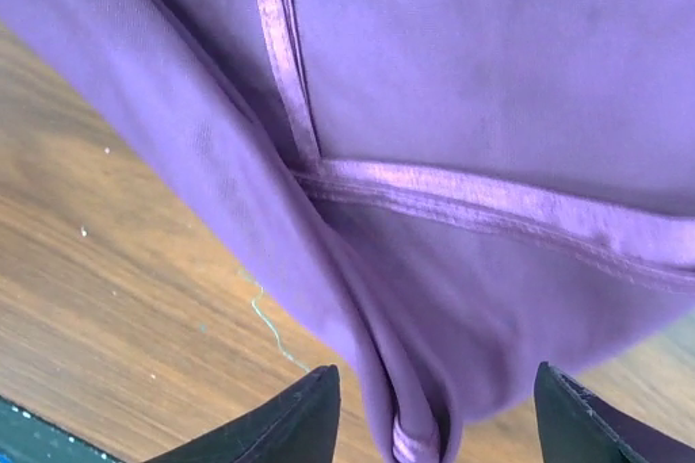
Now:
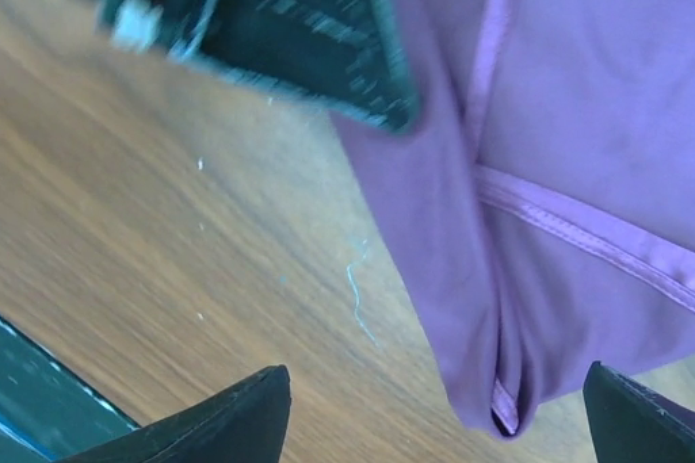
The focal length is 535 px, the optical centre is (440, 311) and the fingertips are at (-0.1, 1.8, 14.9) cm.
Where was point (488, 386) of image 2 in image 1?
[386, 424]
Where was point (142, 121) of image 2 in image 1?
[19, 203]
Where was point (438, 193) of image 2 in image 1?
[258, 212]
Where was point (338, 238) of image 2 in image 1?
[230, 276]
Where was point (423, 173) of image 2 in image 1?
[238, 195]
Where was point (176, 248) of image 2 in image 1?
[105, 318]
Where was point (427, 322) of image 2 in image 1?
[333, 349]
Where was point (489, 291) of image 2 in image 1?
[345, 310]
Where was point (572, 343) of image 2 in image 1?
[507, 339]
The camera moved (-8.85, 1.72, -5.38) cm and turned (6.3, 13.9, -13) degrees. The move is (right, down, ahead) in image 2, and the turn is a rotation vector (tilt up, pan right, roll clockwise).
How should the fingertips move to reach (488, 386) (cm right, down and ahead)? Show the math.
Match in image 1: (386, 424)
Lens distortion: small
With the camera's turn undone = (386, 424) rotated by (-6.3, -13.9, 13) degrees = (212, 464)
Disparity in x = 212 − 488 = -276 px
Pixels from centre = 212 − 440 = -228 px
Depth = (focal length × move right − pixels from centre × move ahead) ÷ disparity = (535 × (-8.85) − (-228) × (-5.38)) ÷ (-276) = (-4734.75 − 1226.64) ÷ (-276) = -5961.39 ÷ (-276) = 21.6 cm
Right of the camera = (x − centre x) × depth ÷ focal length = (488 − 440) × 21.6 ÷ 535 = 1.9 cm
Down from the camera = (y − centre y) × depth ÷ focal length = (386 − 311) × 21.6 ÷ 535 = 3.0 cm
Offset = (right, down, depth) − fingertips = (1.9, 3.0, 21.6) − (-0.1, 1.8, 14.9) = (2.0, 1.2, 6.7) cm
Between the fingers? no
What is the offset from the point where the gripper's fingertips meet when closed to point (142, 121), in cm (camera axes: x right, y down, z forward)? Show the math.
Match in image 1: (19, 203)
Lens distortion: small
With the camera's turn undone = (19, 203) rotated by (-6.3, -13.9, 13) degrees = (-185, 114)
Disparity in x = -185 − 142 = -327 px
Pixels from centre = -185 − 440 = -625 px
Depth = (focal length × move right − pixels from centre × move ahead) ÷ disparity = (535 × (-8.85) − (-625) × (-5.38)) ÷ (-327) = (-4734.75 − 3362.5) ÷ (-327) = -8097.25 ÷ (-327) = 24.8 cm
Right of the camera ≈ -14.0 cm
Down from the camera ≈ -8.9 cm
Offset = (right, down, depth) − fingertips = (-14.0, -8.9, 24.8) − (-0.1, 1.8, 14.9) = (-13.9, -10.7, 9.9) cm
Between the fingers? no
